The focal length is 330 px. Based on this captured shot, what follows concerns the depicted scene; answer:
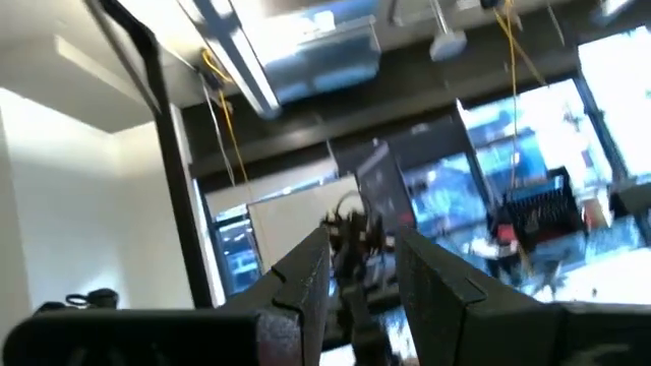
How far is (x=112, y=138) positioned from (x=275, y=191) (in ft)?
5.55

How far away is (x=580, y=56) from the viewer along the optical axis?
11.395 ft

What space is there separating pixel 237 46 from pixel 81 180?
1761 millimetres

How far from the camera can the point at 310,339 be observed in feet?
0.22

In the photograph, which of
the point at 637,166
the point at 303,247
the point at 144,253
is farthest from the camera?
the point at 637,166

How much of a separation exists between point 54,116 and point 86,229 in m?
0.97

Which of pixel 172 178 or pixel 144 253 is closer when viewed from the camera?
pixel 172 178

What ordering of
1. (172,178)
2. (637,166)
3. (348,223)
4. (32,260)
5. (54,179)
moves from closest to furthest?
(348,223)
(172,178)
(32,260)
(54,179)
(637,166)

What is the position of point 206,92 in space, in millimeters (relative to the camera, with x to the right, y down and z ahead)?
(-1292, -955, 3391)

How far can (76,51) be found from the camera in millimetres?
2417

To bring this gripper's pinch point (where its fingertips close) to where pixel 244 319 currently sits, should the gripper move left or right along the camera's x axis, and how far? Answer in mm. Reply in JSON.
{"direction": "left", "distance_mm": 20}

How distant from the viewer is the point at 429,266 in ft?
0.25

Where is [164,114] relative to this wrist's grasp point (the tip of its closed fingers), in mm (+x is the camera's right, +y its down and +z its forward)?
(-466, -209, 780)

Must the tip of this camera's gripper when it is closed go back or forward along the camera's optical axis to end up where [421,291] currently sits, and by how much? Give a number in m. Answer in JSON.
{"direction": "back", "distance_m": 0.029}

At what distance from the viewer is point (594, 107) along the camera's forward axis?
3419mm

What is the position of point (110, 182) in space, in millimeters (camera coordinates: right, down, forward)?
(-2048, -18, 3017)

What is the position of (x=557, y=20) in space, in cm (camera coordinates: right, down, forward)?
(242.1, -175.5, 349.7)

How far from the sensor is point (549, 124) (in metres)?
3.45

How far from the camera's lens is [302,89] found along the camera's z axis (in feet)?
11.31

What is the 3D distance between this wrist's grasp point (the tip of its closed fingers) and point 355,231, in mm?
546

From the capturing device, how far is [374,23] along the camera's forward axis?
3043mm

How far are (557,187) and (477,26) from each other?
6.941 ft

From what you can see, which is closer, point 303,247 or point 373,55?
point 303,247

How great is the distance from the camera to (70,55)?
7.792ft

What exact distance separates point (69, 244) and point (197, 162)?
1486mm

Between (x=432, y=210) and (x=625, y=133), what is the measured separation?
2.10 metres

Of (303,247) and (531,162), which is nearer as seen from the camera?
(303,247)
